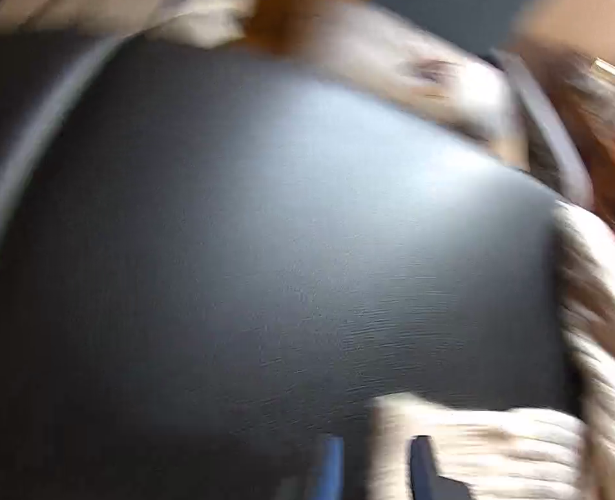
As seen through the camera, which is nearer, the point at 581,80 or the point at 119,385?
the point at 119,385

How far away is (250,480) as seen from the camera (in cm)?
19.0

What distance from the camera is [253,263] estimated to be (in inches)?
10.40

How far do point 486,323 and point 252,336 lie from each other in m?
0.21

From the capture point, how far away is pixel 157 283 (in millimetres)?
235

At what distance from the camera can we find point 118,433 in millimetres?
179

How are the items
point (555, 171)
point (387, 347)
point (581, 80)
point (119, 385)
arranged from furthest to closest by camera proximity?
1. point (581, 80)
2. point (555, 171)
3. point (387, 347)
4. point (119, 385)

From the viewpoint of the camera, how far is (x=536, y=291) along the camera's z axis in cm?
38.5

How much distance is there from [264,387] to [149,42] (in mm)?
388

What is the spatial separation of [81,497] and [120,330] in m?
0.10

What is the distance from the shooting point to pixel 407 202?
361mm

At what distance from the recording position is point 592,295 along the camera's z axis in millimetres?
352

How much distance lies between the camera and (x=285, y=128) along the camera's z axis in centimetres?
35.3

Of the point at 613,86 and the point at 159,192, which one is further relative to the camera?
the point at 613,86

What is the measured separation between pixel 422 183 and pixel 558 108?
1157 mm

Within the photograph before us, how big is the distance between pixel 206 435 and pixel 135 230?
0.457 feet

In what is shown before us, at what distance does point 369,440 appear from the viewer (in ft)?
0.74

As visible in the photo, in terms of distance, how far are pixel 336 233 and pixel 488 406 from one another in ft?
0.61

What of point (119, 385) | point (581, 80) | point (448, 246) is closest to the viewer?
point (119, 385)

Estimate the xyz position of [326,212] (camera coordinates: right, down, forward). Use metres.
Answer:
(0.014, -0.029, 0.312)

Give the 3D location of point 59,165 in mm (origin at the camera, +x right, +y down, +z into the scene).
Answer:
(-190, -74, 257)

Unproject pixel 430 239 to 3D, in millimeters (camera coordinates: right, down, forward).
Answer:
(110, -11, 348)

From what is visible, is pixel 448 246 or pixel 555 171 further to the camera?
pixel 555 171
